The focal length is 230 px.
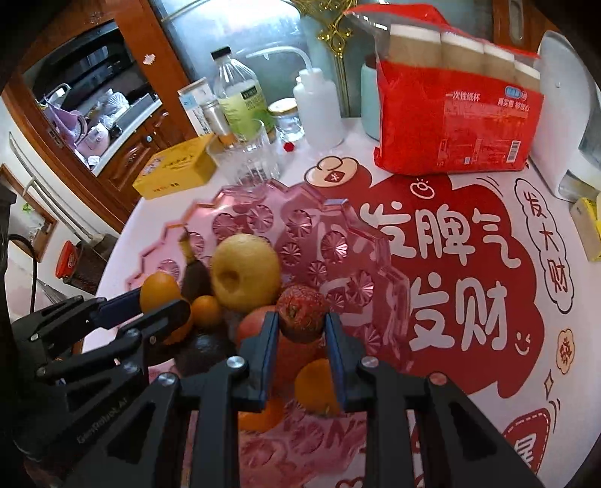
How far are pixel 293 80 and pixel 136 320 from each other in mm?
441

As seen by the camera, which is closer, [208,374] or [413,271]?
[208,374]

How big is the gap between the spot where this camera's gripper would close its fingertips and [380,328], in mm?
57

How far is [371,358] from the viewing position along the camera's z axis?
0.080 m

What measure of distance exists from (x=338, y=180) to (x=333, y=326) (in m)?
0.236

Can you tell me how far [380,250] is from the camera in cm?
15.8

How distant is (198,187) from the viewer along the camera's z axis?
36.2cm

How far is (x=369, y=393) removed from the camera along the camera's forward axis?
0.067 metres

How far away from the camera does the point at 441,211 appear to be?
0.237 metres

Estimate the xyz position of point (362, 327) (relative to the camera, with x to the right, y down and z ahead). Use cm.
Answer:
(4.6, 5.1, 16.2)

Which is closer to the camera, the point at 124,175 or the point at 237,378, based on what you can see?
the point at 237,378

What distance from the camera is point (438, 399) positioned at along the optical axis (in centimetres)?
5.5

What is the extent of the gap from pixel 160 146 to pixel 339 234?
150.3 centimetres

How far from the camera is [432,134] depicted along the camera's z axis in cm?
20.6

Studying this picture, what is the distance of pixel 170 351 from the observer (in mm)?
171

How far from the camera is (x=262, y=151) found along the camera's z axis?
0.922ft

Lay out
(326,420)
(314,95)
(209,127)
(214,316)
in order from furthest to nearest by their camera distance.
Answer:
(209,127) > (314,95) > (214,316) > (326,420)

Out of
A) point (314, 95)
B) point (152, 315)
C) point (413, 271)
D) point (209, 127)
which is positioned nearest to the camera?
point (152, 315)

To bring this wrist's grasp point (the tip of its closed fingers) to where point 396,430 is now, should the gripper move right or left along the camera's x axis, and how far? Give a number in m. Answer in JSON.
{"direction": "right", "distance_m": 0.025}

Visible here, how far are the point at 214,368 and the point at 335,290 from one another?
0.449ft

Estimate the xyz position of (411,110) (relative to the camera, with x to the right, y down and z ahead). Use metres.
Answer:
(0.119, -0.160, 0.190)

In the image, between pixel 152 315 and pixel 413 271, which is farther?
pixel 413 271

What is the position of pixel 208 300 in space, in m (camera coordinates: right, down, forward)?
(-0.083, 0.038, 0.191)

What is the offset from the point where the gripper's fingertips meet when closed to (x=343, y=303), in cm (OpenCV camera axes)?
(3.4, 0.1, 5.6)

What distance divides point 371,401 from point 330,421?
9.2 centimetres

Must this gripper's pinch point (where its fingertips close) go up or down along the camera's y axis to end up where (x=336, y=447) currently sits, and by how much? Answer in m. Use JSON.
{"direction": "down", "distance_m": 0.083}

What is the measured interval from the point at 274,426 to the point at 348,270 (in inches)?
5.38
